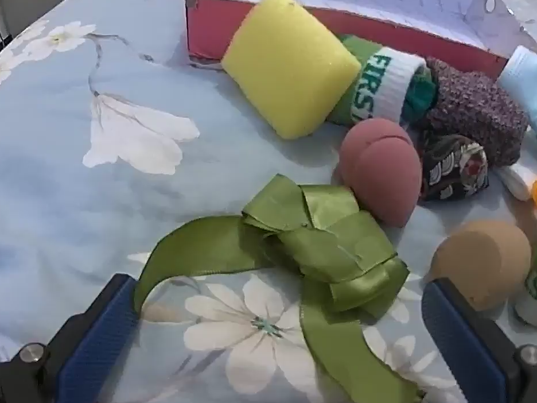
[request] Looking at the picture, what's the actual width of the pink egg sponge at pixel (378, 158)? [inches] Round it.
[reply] Looks like 2 in.
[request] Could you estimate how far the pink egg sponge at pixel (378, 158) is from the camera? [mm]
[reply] Around 150 mm.
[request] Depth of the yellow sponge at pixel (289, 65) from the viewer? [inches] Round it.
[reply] Somewhere near 7 in.
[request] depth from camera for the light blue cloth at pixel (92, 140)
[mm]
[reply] Depth: 167 mm.
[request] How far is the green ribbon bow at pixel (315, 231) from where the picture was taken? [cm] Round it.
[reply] Around 14 cm.
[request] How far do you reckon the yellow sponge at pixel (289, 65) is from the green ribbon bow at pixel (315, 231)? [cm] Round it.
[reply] Approximately 8 cm.
